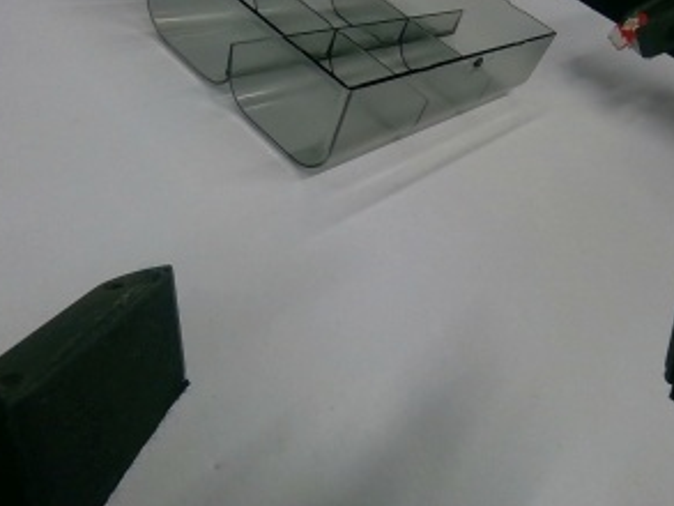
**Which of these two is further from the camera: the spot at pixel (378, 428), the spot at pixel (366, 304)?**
spot at pixel (366, 304)

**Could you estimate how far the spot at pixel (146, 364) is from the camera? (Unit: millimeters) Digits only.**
78

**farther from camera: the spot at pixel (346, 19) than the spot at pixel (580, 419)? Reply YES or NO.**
YES.

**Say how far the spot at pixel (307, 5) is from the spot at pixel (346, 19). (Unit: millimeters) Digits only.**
29

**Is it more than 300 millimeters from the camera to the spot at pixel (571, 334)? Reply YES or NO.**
NO.

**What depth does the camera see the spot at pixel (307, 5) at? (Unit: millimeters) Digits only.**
292

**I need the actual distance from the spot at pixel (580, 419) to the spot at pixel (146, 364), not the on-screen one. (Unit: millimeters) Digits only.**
151

